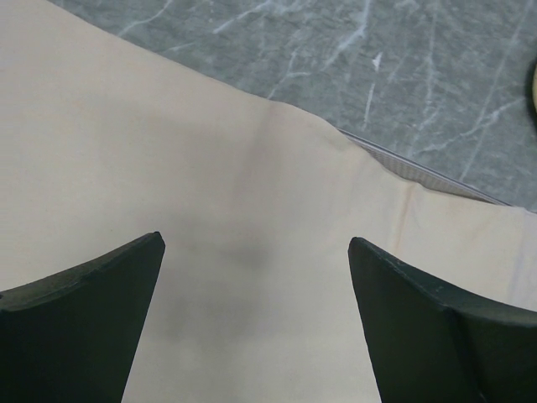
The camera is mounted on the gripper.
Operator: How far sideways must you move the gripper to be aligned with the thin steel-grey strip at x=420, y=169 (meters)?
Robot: Right: 0.203 metres.
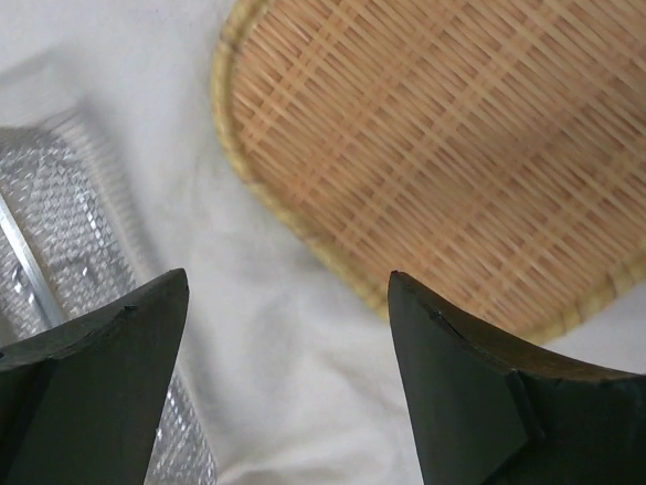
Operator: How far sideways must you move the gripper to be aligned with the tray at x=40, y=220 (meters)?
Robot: Left: 0.119 metres.
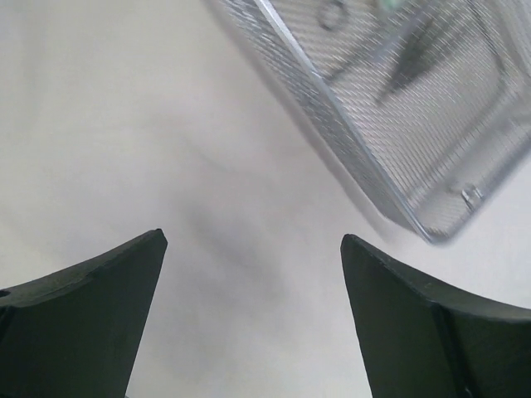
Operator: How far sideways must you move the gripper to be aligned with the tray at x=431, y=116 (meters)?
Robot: Right: 0.181 metres.
